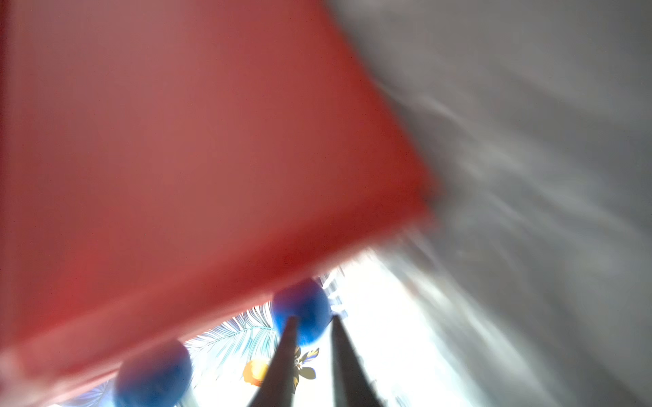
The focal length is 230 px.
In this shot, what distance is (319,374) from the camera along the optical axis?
1.873 feet

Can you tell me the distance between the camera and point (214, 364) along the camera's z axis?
51.4 centimetres

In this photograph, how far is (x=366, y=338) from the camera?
174mm

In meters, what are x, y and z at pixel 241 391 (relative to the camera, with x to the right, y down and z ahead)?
(-0.019, 0.046, 0.059)

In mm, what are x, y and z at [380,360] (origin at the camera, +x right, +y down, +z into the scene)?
(23, 53, 80)

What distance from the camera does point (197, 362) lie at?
50.7 cm

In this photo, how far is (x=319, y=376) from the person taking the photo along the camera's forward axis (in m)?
0.571

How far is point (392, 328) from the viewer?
10.5 centimetres

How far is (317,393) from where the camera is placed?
0.571 meters

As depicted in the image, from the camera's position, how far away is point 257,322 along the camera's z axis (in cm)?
53.1

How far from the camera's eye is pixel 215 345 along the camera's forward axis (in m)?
0.514
